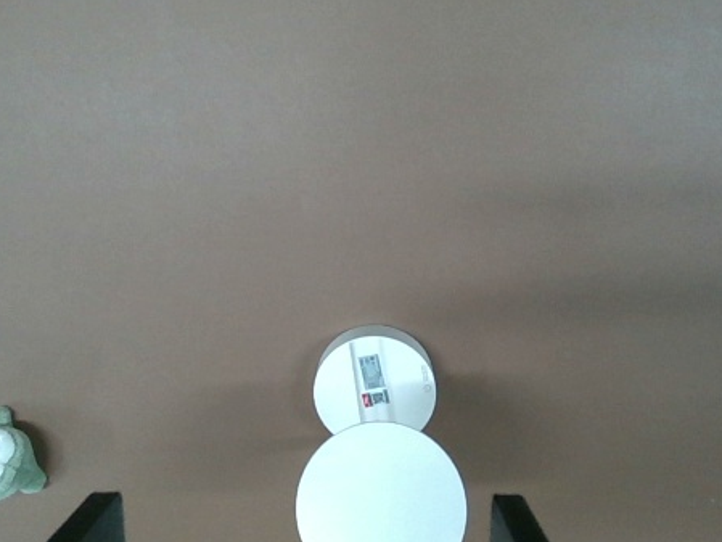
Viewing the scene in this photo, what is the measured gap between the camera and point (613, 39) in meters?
0.559

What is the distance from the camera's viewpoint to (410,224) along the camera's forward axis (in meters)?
0.595

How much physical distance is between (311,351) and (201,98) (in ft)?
0.858

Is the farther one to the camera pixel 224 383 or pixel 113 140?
pixel 224 383

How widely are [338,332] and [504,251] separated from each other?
0.585ft

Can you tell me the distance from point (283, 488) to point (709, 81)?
568 mm

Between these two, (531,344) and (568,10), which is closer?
(568,10)

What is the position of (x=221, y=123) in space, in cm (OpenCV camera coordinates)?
(-13.0, -13.7, 57.9)

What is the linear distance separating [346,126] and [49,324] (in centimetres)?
35.8

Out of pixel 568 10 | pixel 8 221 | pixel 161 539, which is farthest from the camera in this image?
pixel 161 539

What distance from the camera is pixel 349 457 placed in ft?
1.402

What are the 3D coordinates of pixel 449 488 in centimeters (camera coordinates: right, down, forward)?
(6.0, 14.9, 42.2)

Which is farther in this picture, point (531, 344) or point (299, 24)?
point (531, 344)

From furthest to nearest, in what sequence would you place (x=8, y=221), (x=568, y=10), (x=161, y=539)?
(x=161, y=539)
(x=8, y=221)
(x=568, y=10)

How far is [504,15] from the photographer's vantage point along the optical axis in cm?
55.6

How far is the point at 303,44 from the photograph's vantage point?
56.4 cm

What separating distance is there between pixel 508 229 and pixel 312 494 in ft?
1.021

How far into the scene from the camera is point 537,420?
632 mm

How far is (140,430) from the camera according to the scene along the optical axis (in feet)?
2.108

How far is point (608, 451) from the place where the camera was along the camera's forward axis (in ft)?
2.091

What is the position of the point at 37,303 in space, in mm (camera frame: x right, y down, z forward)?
(-326, 32, 617)

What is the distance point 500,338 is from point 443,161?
0.596 feet

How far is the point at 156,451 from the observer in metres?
0.647
